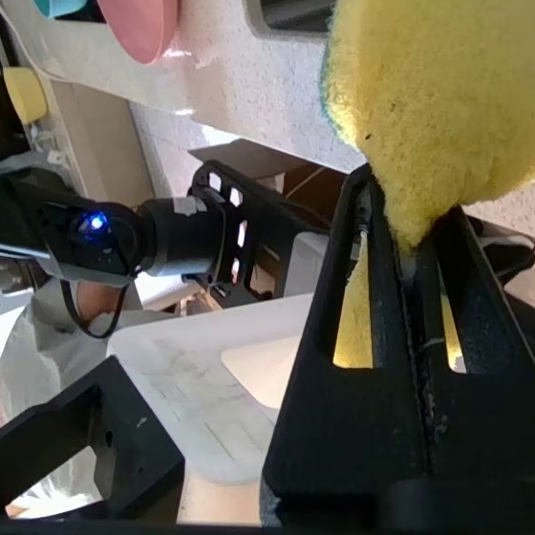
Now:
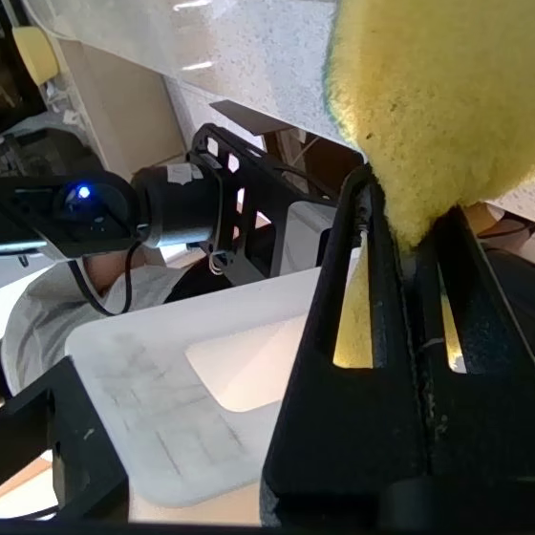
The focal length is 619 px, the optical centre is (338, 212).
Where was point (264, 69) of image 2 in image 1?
[282, 107]
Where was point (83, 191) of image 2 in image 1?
[96, 222]
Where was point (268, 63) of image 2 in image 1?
[288, 102]
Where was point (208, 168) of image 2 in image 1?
[212, 201]
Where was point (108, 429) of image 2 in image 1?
[160, 418]
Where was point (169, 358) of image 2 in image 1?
[207, 361]
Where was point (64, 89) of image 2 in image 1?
[50, 129]
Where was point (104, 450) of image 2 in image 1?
[158, 436]
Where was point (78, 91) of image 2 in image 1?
[66, 131]
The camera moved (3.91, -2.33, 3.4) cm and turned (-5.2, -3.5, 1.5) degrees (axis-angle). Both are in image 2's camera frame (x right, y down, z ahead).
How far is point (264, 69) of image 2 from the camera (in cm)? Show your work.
Same point in image 1: (282, 107)
Lens distortion: small
Corrected for the turn = (282, 107) rotated by (5.2, 3.5, -1.5) degrees = (316, 50)
Parallax in x = 316 - 264 = 52 px
Pixels from centre = 316 - 338 = -22 px
Depth = (focal length · move right - pixels from centre · move ahead) / parallax = (619 · 3.91 - (-22) · 3.4) / 52 = (2420.29 - (-74.8)) / 52 = 2495.09 / 52 = 48.0 cm
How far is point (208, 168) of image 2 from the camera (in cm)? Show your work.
Same point in image 1: (212, 201)
Lens distortion: small
Corrected for the turn = (212, 201) rotated by (5.2, 3.5, -1.5) degrees = (249, 148)
Parallax in x = 249 - 208 = 41 px
Pixels from centre = 249 - 338 = -89 px
Depth = (focal length · move right - pixels from centre · move ahead) / parallax = (619 · 3.91 - (-89) · 3.4) / 41 = (2420.29 - (-302.6)) / 41 = 2722.89 / 41 = 66.4 cm
